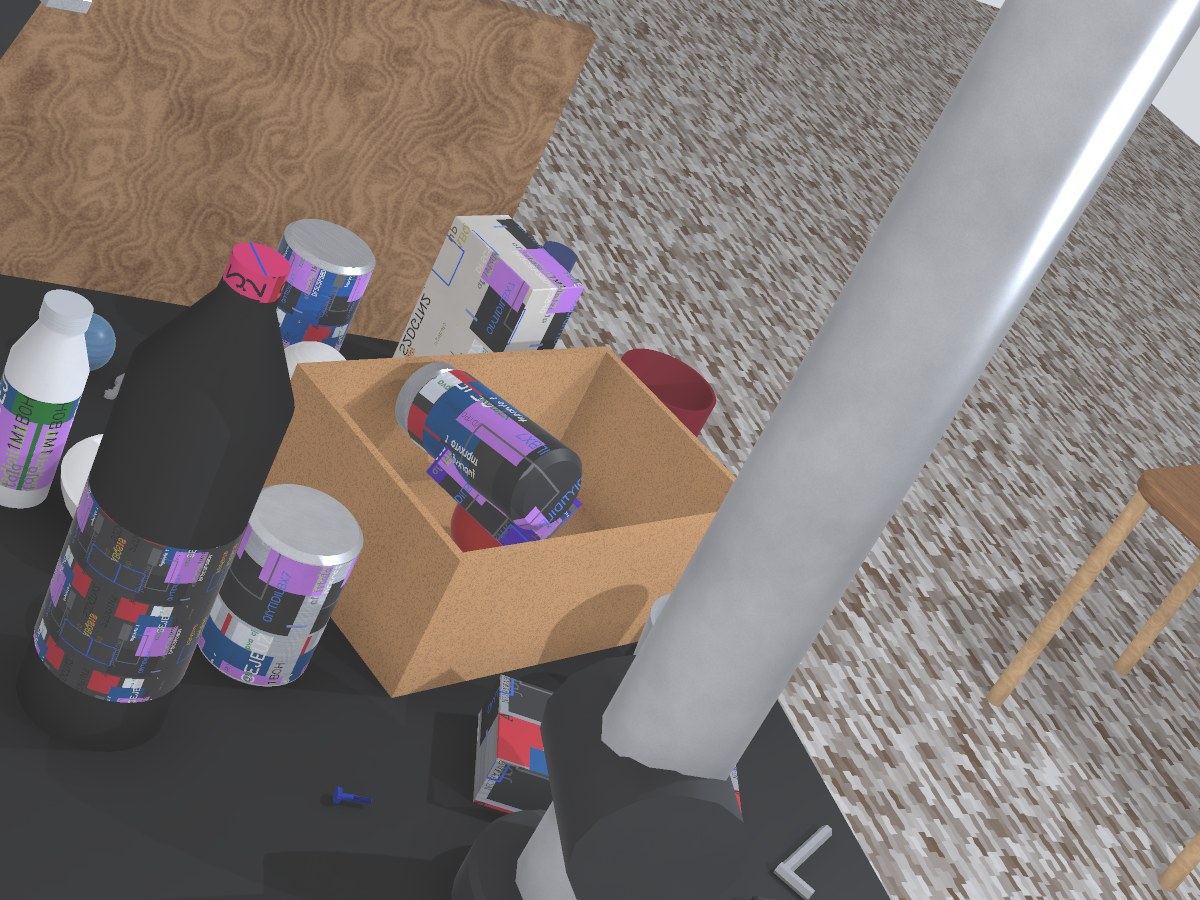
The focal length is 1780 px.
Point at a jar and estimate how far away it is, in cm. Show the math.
Position in the image: (490, 444)
Opposite edges: (408, 378), (569, 507)
Apparent size = sqrt((569 - 408)^2 + (507 - 378)^2) = 206 px
Actual size: about 15.0 cm
Depth = focal length * actual size / apparent size = 1780 * 15.0 / 206 = 129.6 cm
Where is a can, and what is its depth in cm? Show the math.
Position in the image: (281, 585)
Opposite edges: (243, 681), (322, 492)
Apparent size = sqrt((322 - 243)^2 + (681 - 492)^2) = 205 px
Actual size: about 12.6 cm
Depth = focal length * actual size / apparent size = 1780 * 12.6 / 205 = 109.4 cm
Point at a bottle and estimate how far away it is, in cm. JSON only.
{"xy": [41, 397], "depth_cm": 109.8}
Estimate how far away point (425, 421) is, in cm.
122.5
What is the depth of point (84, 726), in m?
0.997
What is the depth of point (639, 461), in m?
1.385
